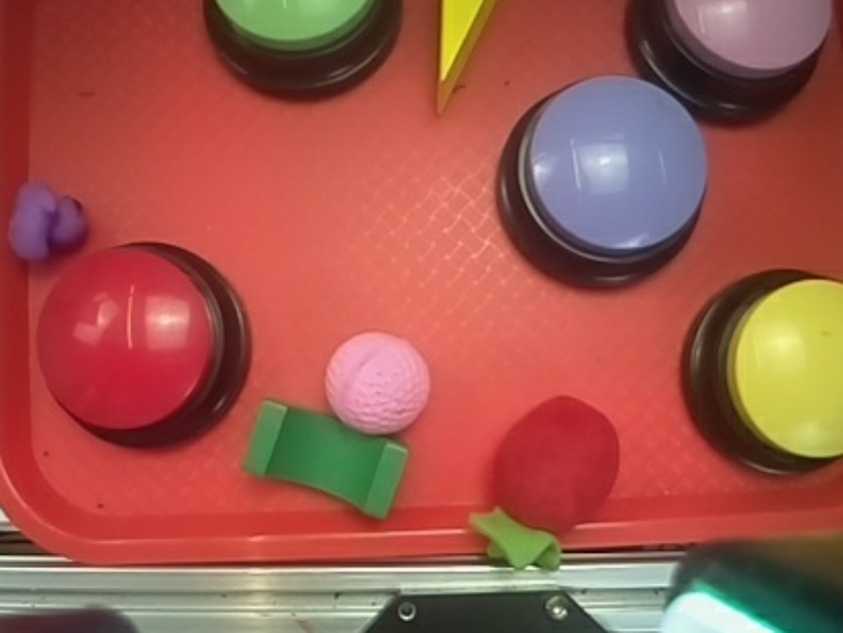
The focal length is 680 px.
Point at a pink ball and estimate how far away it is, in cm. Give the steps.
Location: (378, 378)
Opposite edges: (327, 383), (429, 383)
Size in the image = 429 − 327 = 102 px
True size ≈ 4.0 cm
Depth = focal length × true size / size in the image = 680 × 4.0 / 102 = 26.7 cm
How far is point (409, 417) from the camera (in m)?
0.268
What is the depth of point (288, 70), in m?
0.281
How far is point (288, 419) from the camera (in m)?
0.274
